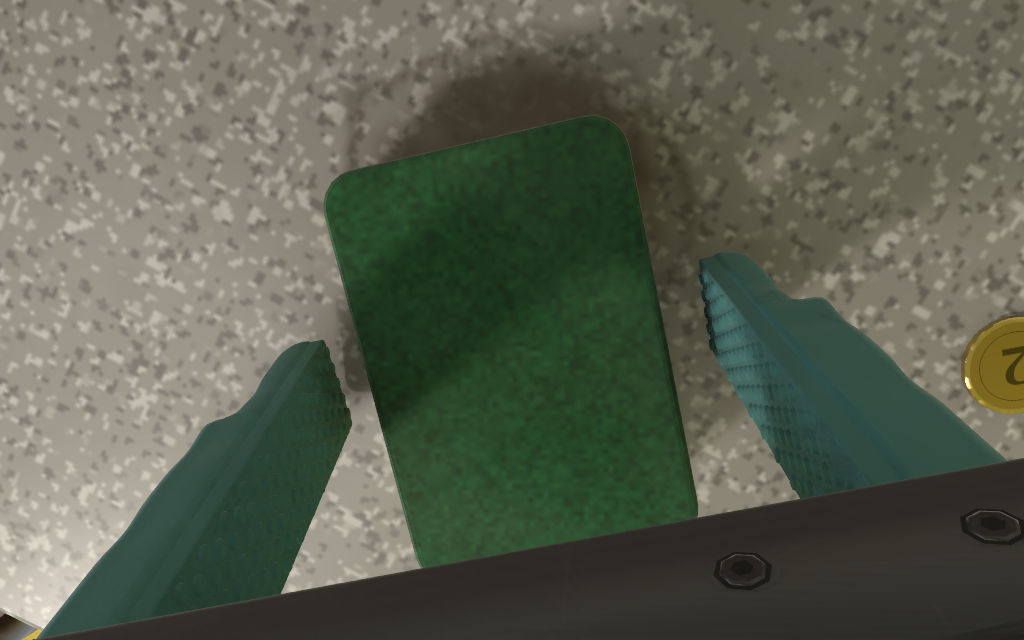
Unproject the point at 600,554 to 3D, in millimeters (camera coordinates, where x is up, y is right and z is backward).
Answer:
(-22, 8, -72)

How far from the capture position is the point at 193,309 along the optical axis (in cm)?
19.8

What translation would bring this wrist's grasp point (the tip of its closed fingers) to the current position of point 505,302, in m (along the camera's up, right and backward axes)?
(0.010, -0.003, 0.024)

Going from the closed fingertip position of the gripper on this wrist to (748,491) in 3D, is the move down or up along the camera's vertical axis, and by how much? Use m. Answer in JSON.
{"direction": "down", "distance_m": 0.039}

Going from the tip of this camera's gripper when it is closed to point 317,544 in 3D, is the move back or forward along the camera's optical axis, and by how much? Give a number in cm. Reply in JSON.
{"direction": "forward", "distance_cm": 2.4}

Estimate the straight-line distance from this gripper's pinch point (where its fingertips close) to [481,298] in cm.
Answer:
2.7

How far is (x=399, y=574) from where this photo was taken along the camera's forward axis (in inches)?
2.99

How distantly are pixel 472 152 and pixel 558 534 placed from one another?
8.5 centimetres

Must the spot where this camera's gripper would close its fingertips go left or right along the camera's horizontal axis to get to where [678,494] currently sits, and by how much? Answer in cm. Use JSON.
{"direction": "right", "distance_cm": 3.5}

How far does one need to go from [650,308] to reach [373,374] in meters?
0.061

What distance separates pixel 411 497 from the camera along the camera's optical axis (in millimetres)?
171

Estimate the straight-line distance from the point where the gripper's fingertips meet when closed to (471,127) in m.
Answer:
0.054

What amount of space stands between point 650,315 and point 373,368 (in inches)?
2.37

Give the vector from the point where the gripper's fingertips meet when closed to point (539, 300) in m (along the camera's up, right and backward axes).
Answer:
(0.010, 0.004, 0.024)

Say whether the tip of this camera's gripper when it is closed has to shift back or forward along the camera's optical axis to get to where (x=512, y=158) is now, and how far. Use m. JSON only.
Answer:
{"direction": "back", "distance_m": 0.030}

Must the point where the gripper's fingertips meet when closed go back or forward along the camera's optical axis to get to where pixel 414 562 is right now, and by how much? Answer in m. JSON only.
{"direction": "forward", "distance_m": 0.024}

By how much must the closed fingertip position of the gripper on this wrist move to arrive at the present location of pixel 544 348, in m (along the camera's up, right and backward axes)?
(0.000, 0.005, 0.022)

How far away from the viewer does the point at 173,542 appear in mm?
112

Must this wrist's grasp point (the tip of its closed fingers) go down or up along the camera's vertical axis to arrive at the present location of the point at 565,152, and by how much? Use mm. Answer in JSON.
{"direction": "up", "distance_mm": 40}

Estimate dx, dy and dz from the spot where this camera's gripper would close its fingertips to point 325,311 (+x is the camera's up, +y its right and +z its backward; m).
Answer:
(0.008, -0.049, -0.011)
